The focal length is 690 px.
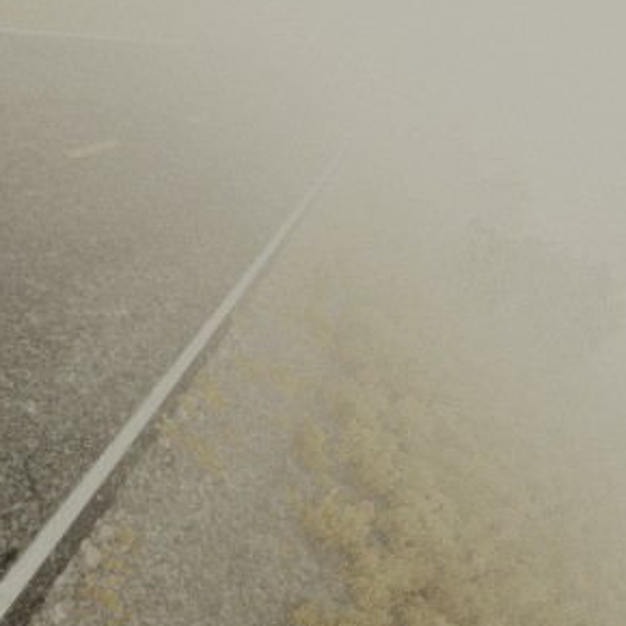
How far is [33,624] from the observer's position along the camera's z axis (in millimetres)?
4826

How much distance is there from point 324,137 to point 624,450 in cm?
1844

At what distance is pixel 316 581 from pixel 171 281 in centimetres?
538

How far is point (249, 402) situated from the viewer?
9957mm

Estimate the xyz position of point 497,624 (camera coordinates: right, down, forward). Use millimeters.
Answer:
(2525, 4268, 9118)

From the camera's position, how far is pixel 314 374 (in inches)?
477

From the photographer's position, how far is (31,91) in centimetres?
1340

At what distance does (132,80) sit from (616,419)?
20.0 meters

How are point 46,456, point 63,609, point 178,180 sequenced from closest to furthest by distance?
point 63,609 < point 46,456 < point 178,180

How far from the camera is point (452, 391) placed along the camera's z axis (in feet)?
51.2

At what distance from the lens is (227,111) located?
76.2 ft

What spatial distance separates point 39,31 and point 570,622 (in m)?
16.8

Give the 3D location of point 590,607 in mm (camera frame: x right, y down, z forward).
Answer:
(4618, 4946, 11364)

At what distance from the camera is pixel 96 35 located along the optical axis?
67.1 feet

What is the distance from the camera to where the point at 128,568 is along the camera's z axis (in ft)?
19.5

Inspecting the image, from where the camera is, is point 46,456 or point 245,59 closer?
point 46,456

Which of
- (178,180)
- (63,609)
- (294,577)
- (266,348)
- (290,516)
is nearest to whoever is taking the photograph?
(63,609)

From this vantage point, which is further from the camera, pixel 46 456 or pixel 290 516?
pixel 290 516

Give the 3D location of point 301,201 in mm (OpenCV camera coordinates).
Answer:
(-439, -2980, 20798)
